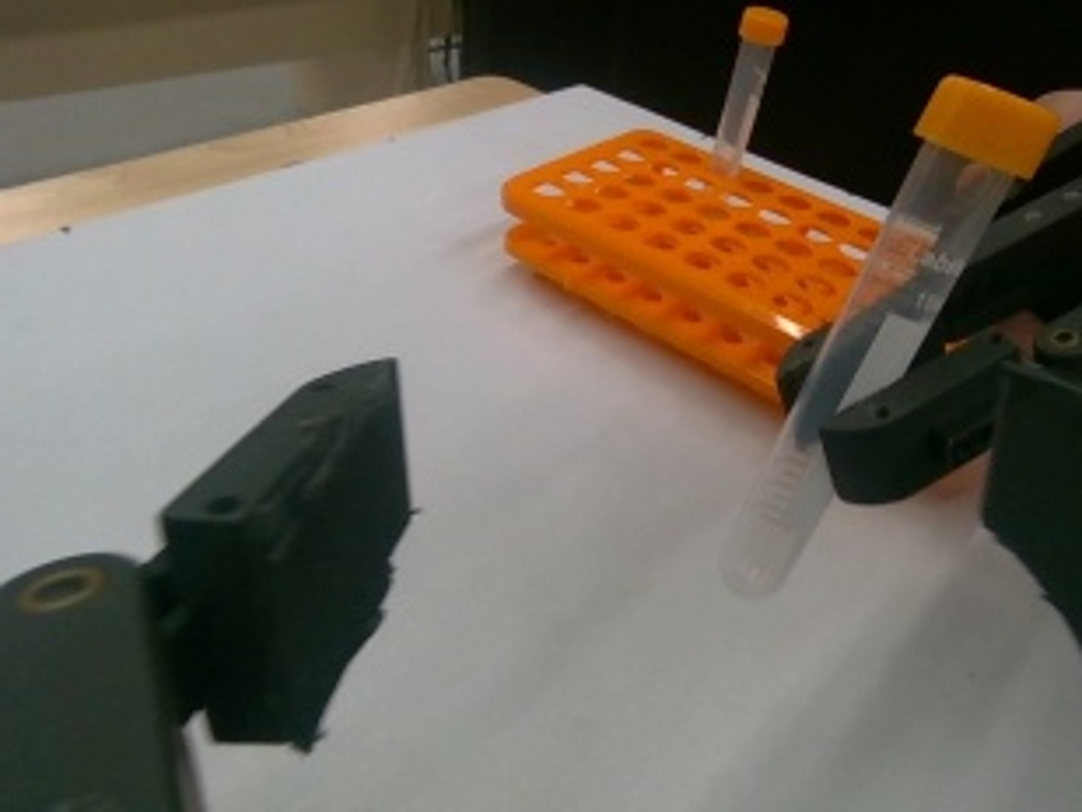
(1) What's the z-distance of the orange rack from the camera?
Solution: 339 mm
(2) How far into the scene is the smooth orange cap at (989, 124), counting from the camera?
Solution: 123 mm
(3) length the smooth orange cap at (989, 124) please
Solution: 20 mm
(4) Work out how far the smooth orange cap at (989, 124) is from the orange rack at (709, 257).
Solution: 218 mm
